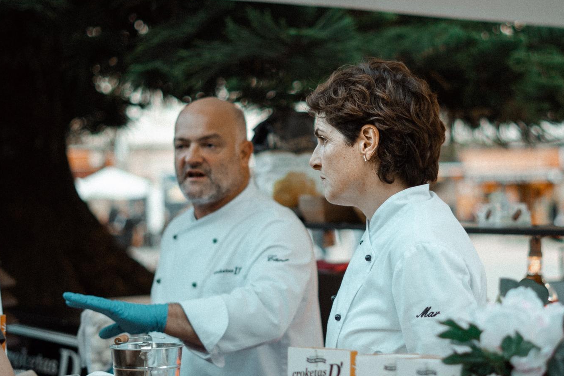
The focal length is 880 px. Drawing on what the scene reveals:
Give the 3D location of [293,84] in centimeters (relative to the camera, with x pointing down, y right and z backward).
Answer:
(-61, 7, -519)

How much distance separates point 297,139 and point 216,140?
1294 mm

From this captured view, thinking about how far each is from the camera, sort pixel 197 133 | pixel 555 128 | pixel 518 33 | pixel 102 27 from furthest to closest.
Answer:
1. pixel 555 128
2. pixel 518 33
3. pixel 102 27
4. pixel 197 133

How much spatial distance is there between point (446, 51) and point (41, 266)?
2.99m

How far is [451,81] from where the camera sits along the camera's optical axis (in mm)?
5963

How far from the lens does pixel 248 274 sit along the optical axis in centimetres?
264

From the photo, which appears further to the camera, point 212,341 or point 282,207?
point 282,207

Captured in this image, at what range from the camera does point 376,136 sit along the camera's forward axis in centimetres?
183

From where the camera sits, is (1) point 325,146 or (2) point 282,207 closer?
(1) point 325,146

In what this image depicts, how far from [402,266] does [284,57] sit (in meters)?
3.26

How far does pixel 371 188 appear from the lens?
188 cm

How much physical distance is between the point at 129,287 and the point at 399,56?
235 cm

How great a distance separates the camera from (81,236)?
5.90m

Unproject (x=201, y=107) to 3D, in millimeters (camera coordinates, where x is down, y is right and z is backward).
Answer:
(-259, -261, -2851)

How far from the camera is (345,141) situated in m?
1.86

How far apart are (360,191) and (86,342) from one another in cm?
142

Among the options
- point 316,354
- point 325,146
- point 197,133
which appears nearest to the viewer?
point 316,354

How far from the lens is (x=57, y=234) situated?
5.78m

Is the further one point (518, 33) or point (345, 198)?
point (518, 33)

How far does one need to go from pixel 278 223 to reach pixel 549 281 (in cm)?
200

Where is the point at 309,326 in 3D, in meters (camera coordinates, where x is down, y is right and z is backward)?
(0.44, 0.09, -2.76)

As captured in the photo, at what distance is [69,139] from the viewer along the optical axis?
7.58 metres

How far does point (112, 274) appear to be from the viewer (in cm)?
579
